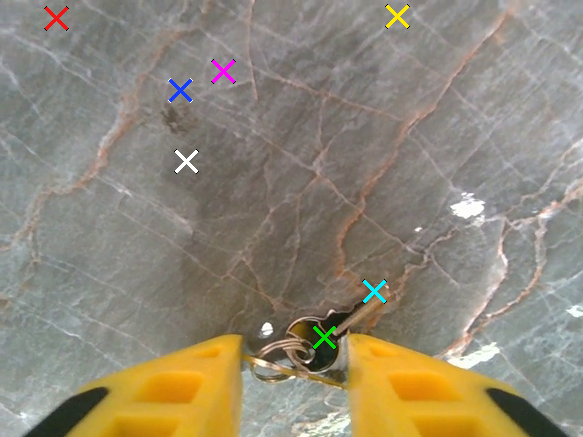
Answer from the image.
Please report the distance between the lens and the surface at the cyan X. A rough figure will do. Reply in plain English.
Roughly 9 cm from the viewpoint.
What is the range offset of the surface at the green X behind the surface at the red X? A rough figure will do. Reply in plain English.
Approximately 2 cm.
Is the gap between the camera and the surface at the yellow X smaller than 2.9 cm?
No
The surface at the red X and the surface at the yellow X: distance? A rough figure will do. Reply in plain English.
Looks like 7 cm.
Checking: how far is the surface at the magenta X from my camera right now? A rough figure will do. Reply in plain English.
7 cm, roughly.
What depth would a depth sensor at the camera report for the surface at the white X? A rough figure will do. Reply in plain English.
It's 8 cm away.
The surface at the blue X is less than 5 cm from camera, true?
No
